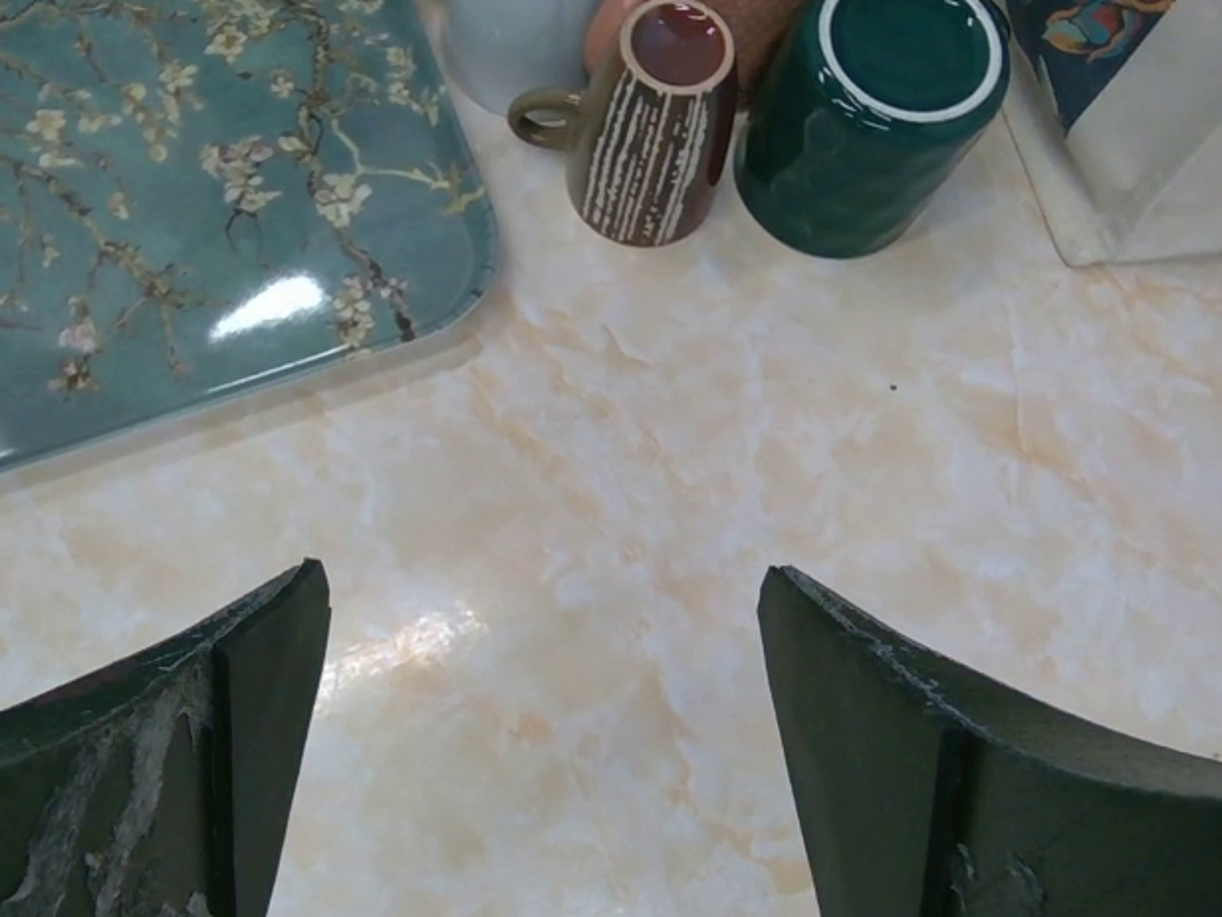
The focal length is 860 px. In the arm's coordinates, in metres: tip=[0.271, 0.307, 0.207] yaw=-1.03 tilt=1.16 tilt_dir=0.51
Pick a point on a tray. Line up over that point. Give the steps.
Tray: at (108, 201)
Going straight down, the gripper lands at: (508, 666)
Error right in the picture ≈ -0.173 m
Error up in the picture ≈ 0.187 m
Picture right, in the arm's axes = (cos(yaw), sin(yaw)) = (cos(-1.03), sin(-1.03)) = (0.515, -0.857)
Picture up, in the arm's axes = (-sin(yaw), cos(yaw)) = (0.857, 0.515)
Move = error right · picture right + error up · picture up = -0.173 · (0.515, -0.857) + 0.187 · (0.857, 0.515) = (0.071, 0.245) m
Goal = tip + move = (0.271, 0.307) + (0.071, 0.245) = (0.342, 0.552) m
Distance to move = √(0.071² + 0.245²) = 0.255 m
Lined up before the move (within 0.02 m)? 0.255 ≥ 0.02, so no
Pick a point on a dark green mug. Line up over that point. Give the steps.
Dark green mug: at (879, 96)
Going straight down, the gripper lands at: (508, 666)
Error right in the picture ≈ 0.125 m
Error up in the picture ≈ 0.194 m
Picture right, in the arm's axes = (cos(yaw), sin(yaw)) = (cos(-1.03), sin(-1.03)) = (0.515, -0.857)
Picture up, in the arm's axes = (-sin(yaw), cos(yaw)) = (0.857, 0.515)
Move = error right · picture right + error up · picture up = 0.125 · (0.515, -0.857) + 0.194 · (0.857, 0.515) = (0.231, -0.007) m
Goal = tip + move = (0.271, 0.307) + (0.231, -0.007) = (0.502, 0.300) m
Distance to move = √(0.231² + (-0.007)²) = 0.231 m
Lined up before the move (within 0.02 m)? 0.231 ≥ 0.02, so no
